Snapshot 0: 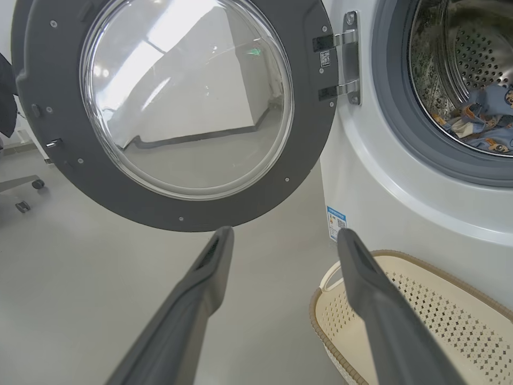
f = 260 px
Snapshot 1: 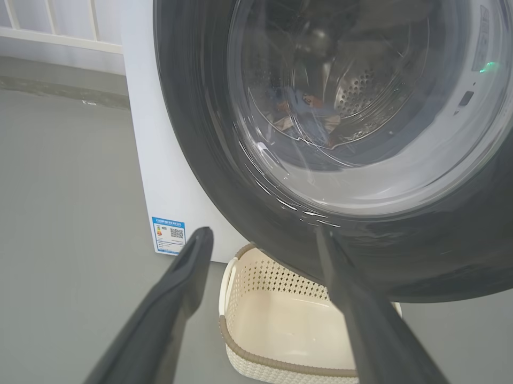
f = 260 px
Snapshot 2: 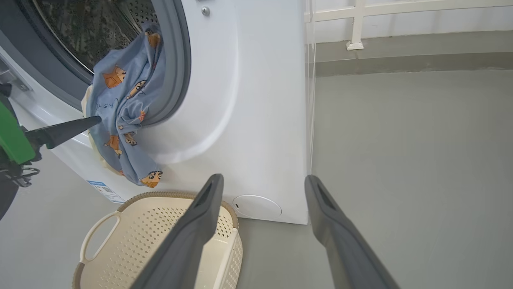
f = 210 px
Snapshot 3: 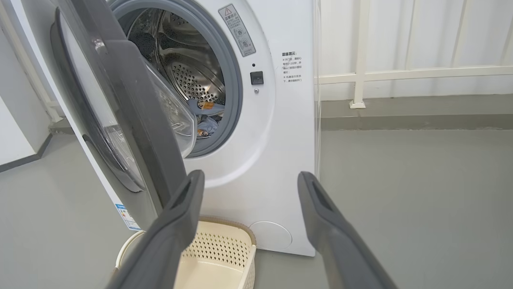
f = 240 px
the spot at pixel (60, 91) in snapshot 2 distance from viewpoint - 330 mm.
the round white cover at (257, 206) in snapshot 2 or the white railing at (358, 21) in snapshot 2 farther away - The white railing.
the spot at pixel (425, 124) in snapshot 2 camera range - 621 mm.
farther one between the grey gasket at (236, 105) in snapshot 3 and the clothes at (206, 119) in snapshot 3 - The clothes.
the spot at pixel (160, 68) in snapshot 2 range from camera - 342 mm.
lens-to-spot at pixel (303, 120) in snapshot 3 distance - 399 mm.
